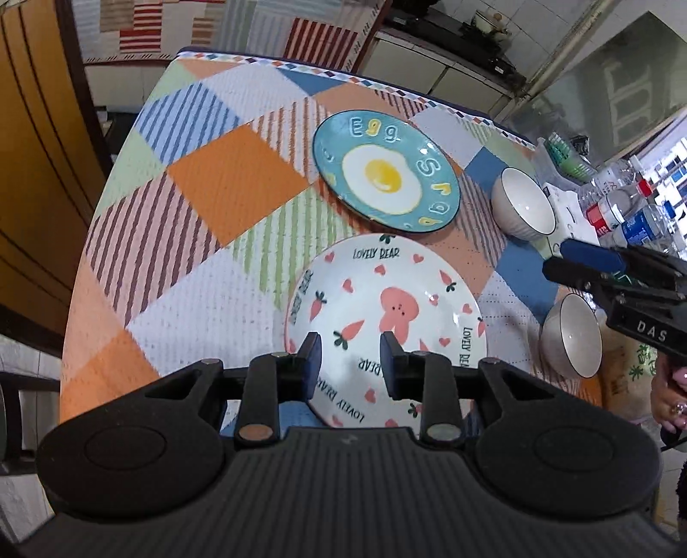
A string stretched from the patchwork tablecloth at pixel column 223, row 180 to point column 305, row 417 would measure 25.2 cm.
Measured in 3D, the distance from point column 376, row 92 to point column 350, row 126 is 15.3 cm.
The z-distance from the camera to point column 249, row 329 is 26.8 cm.
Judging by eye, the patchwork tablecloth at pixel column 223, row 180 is 32.2 cm from the camera.
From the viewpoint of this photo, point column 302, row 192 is 35.1 cm away.
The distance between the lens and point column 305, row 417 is 25.0 cm.
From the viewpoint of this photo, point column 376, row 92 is 49.4 cm away.
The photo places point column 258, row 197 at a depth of 32.8 cm.
